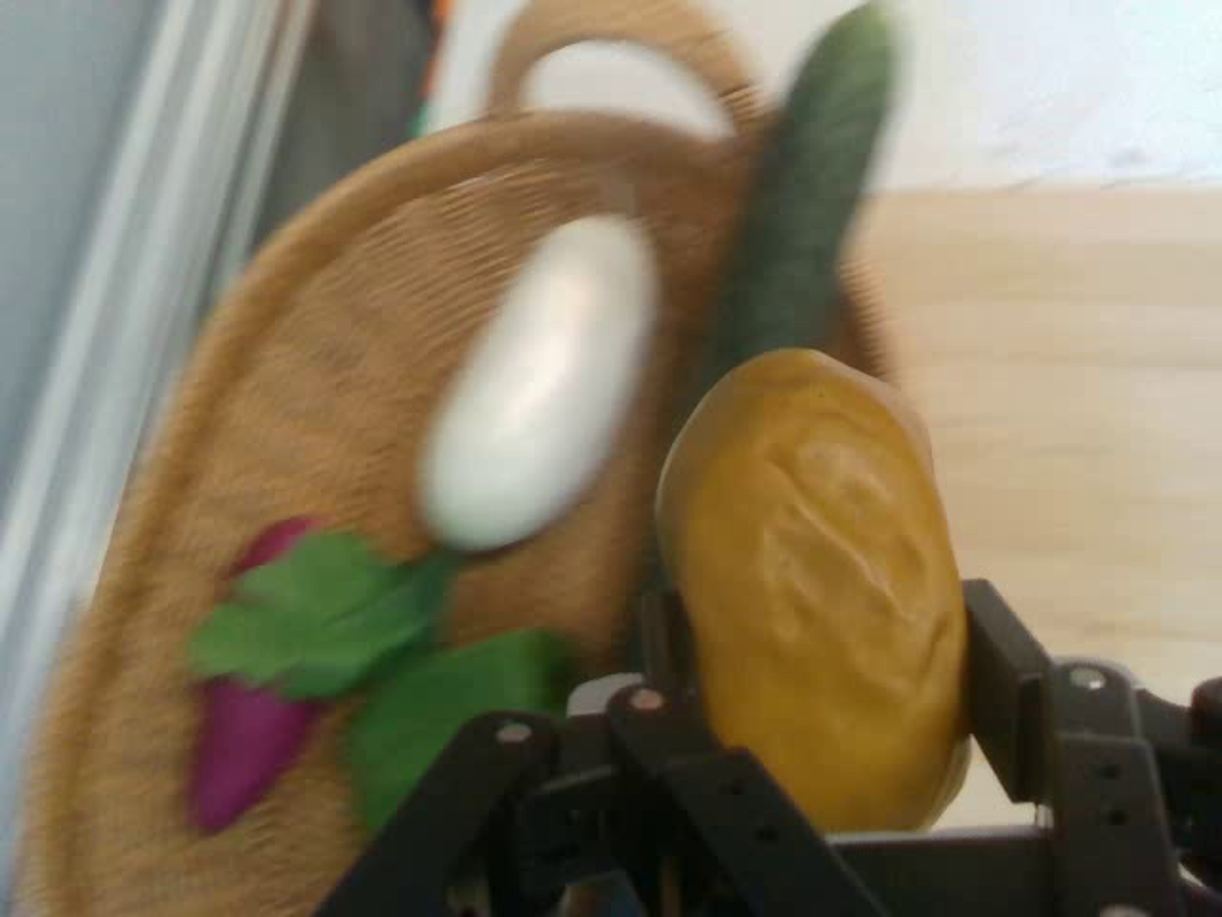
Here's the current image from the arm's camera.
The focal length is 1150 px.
Is the green leaf near [312, 621]'s width under 3 cm?
(A) Yes
(B) No
Answer: B
